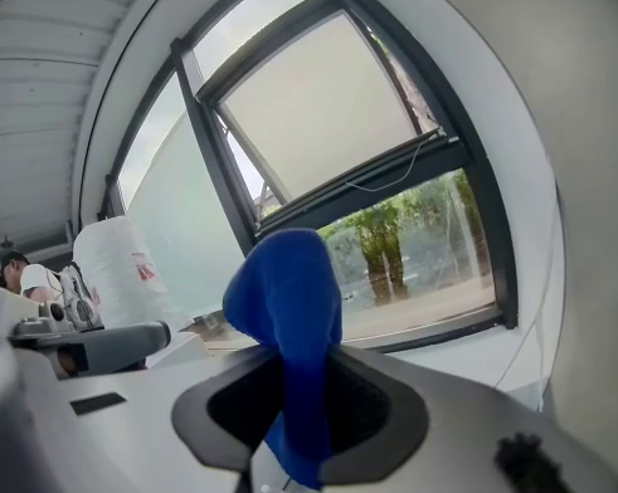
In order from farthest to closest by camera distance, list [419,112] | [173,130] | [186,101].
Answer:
[173,130] > [186,101] > [419,112]

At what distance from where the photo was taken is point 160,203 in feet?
3.875

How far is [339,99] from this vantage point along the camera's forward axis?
2.375ft

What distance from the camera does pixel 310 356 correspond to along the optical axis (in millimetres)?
82

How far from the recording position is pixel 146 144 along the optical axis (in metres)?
1.134

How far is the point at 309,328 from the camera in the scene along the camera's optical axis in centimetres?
8.6

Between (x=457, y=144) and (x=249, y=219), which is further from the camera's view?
(x=249, y=219)

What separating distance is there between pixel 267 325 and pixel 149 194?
1.739 meters

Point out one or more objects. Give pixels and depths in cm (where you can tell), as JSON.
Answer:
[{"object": "cloth", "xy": [288, 304], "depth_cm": 9.1}, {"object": "window glass", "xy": [417, 243]}]

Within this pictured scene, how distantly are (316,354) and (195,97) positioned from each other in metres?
1.202

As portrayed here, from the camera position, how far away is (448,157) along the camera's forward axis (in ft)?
1.592

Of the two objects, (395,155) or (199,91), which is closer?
(395,155)

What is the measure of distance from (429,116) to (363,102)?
30.6cm

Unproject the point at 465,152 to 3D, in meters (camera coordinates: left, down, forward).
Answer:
(-0.486, -0.293, 0.460)

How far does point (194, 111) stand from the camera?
29.39 inches

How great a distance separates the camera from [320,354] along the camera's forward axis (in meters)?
0.082

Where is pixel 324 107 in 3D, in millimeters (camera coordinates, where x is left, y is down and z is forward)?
(-71, -636, 756)

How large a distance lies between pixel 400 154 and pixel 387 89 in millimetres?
413
